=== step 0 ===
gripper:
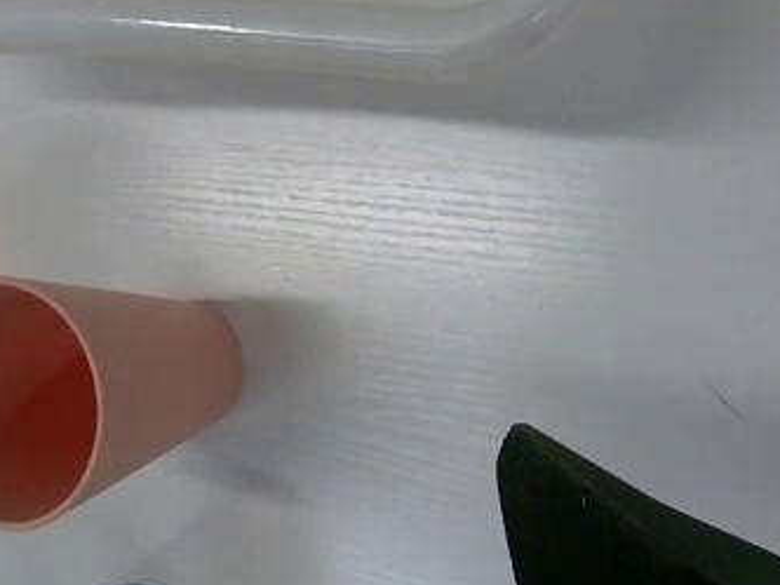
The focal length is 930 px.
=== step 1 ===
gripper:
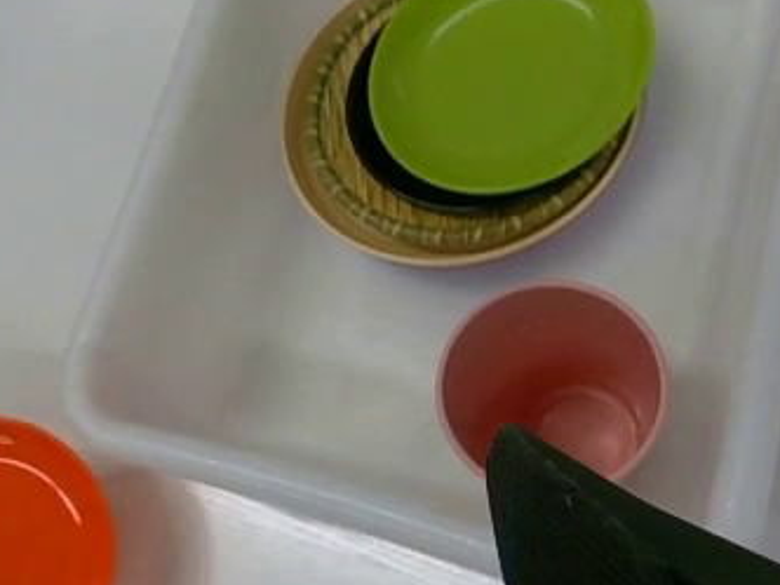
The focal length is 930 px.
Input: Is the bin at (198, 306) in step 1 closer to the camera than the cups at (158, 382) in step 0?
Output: no
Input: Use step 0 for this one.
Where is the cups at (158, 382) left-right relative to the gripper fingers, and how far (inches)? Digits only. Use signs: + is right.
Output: -1.3
